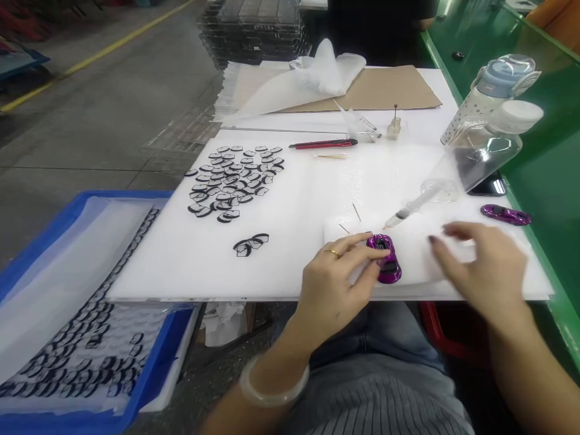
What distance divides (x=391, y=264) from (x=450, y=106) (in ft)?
2.004

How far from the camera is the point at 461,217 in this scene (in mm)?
242

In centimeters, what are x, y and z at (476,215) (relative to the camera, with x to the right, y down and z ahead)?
(29.7, -0.3, 23.6)

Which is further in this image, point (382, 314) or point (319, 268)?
point (382, 314)

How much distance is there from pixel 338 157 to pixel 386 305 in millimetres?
428

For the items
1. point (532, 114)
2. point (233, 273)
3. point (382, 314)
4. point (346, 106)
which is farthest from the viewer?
point (346, 106)

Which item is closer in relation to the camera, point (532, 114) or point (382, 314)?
point (532, 114)

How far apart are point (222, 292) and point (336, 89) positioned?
640 mm

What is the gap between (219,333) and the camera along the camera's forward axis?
0.761 meters

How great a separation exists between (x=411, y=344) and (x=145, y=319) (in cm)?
57.0

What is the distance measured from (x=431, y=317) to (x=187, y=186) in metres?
0.961

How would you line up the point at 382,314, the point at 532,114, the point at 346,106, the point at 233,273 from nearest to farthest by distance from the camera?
the point at 532,114 < the point at 233,273 < the point at 382,314 < the point at 346,106

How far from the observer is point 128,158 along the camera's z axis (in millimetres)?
1929

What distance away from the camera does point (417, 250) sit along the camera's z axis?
216mm

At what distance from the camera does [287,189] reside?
351 millimetres

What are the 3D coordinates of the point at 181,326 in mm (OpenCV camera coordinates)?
(-207, 298, 494)

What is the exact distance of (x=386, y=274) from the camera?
0.644 ft

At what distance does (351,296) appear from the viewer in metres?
0.168

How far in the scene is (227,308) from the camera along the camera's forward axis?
2.588 ft

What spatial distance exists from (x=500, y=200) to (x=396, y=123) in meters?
0.279

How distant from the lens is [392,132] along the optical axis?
354 millimetres

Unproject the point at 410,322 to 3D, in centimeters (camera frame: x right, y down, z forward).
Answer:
(24.1, 29.0, 33.7)
